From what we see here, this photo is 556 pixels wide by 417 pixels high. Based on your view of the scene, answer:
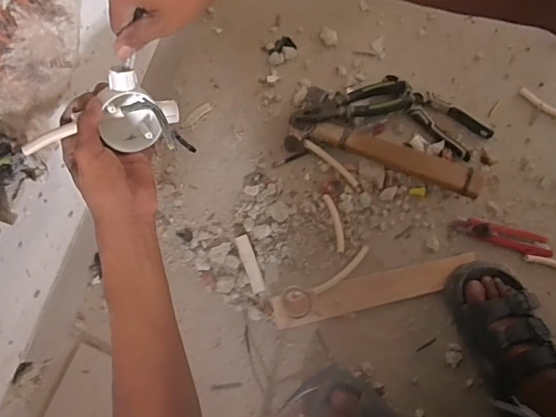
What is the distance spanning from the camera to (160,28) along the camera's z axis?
15.01 inches

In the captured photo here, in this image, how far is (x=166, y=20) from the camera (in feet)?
1.22

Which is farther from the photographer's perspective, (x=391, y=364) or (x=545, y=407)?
(x=391, y=364)

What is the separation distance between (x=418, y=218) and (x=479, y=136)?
0.553ft

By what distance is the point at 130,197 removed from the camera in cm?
40.0

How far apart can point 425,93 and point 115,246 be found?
1.818 feet

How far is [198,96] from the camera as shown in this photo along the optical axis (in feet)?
2.40

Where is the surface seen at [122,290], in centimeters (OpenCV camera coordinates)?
(-13.4, 7.0, 38.5)

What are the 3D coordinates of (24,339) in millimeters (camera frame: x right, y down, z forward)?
(-302, 155, 532)

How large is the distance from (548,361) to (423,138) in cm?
35.6

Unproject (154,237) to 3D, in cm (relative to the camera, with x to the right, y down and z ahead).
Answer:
(-11.6, 2.7, 41.8)

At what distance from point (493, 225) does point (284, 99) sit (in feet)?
1.25

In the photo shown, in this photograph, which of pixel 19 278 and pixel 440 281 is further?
pixel 440 281

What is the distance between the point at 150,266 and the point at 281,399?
0.34m

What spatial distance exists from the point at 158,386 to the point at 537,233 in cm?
61.2

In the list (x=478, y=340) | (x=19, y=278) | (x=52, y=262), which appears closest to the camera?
(x=19, y=278)

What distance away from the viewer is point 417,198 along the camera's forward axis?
2.257 ft

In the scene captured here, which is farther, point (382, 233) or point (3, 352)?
point (382, 233)

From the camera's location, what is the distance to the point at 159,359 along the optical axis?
385 mm

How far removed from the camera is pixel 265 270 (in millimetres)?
676

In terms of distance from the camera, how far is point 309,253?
0.68 meters

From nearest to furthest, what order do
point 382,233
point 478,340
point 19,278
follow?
point 19,278
point 478,340
point 382,233

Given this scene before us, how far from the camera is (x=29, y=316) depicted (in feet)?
1.74
